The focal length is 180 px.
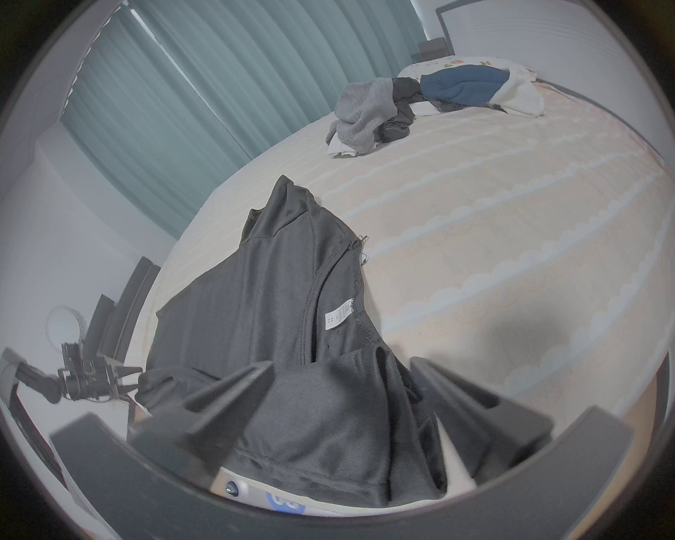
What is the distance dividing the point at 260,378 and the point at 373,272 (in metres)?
0.130

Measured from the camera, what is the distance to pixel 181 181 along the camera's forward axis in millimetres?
1380

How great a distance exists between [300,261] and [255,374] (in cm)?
15.9

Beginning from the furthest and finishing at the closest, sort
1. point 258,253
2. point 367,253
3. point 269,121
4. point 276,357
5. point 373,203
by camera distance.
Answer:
1. point 269,121
2. point 258,253
3. point 373,203
4. point 367,253
5. point 276,357

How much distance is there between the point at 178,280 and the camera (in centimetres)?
47.1

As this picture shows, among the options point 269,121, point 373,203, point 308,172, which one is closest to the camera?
point 373,203

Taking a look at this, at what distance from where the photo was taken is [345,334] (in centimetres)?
13.8

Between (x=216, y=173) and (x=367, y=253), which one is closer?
(x=367, y=253)

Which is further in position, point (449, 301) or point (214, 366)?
point (214, 366)

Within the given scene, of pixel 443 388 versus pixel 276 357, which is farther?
pixel 276 357

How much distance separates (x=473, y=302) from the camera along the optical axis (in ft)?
0.382

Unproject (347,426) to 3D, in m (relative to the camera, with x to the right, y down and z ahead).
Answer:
(0.006, 0.096, 0.091)

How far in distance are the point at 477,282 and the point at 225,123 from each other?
1.833 metres

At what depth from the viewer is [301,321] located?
172 mm

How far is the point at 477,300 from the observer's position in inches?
4.55

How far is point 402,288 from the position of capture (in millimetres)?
150

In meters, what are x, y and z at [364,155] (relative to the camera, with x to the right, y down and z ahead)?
(0.054, -0.228, 0.324)

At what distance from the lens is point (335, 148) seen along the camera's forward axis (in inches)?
13.72

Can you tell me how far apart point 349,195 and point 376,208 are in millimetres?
64

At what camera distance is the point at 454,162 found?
0.669ft

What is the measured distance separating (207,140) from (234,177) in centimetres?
65.5

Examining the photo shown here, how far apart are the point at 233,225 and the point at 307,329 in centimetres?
41.2

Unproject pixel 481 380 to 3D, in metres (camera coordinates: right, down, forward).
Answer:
(0.094, 0.071, 0.088)
